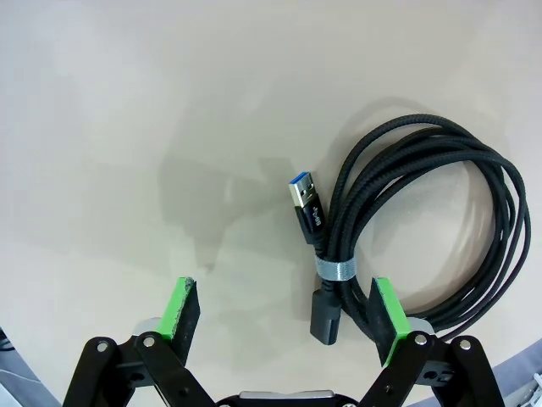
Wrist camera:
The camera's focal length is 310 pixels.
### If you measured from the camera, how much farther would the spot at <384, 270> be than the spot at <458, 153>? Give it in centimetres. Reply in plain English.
Along the optical axis, the spot at <384, 270> is offset behind the spot at <458, 153> by 4.2 centimeters.

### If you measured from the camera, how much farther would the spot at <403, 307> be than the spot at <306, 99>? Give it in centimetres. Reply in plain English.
Along the optical axis, the spot at <403, 307> is offset behind the spot at <306, 99> by 4.6 centimeters.

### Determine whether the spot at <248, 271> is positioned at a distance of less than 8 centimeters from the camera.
No.

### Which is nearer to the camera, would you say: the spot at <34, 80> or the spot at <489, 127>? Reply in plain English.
In the depth comparison of the spot at <34, 80> and the spot at <489, 127>, the closer one is the spot at <34, 80>.

